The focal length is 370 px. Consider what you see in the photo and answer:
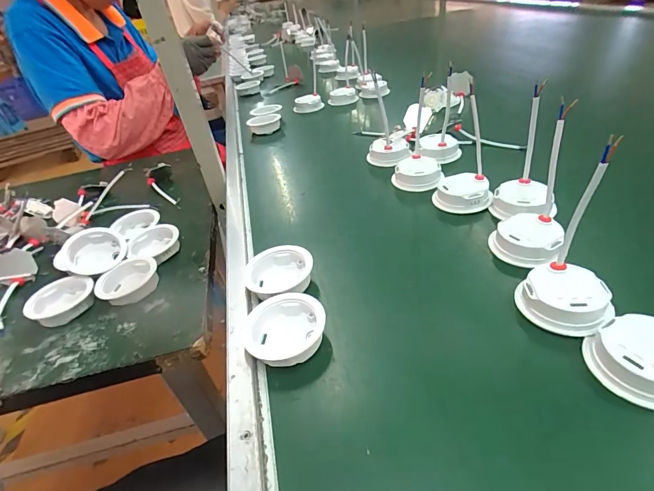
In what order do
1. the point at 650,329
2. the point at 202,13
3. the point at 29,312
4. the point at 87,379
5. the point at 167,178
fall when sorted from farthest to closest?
the point at 202,13 → the point at 167,178 → the point at 29,312 → the point at 87,379 → the point at 650,329

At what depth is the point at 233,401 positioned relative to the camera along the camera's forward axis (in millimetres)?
289

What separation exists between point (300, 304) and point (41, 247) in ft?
1.581

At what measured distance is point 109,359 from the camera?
1.264 ft

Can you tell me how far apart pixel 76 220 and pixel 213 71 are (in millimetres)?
950

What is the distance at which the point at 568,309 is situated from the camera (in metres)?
0.299

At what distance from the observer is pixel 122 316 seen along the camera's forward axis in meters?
0.439

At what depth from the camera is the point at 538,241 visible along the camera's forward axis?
1.209 feet

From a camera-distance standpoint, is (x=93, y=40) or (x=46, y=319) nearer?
(x=46, y=319)

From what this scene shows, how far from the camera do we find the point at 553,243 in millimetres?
362

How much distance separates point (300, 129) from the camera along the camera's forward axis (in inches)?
35.79

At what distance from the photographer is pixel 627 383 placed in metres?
0.255

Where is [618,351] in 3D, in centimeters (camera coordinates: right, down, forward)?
(20.5, 7.4, 26.2)

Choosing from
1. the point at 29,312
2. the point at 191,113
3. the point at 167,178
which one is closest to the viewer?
the point at 29,312

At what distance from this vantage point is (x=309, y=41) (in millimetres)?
1663

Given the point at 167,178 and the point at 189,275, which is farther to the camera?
the point at 167,178

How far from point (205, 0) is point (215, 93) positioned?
0.998 meters

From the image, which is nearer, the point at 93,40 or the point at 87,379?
the point at 87,379

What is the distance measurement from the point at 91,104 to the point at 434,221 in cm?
76.8

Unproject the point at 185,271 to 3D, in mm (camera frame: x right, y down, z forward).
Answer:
(-185, 33, 486)

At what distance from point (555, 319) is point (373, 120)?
70.3 centimetres

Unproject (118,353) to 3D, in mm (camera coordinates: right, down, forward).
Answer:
(-218, 112, 390)

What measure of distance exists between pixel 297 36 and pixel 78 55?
1.061 metres
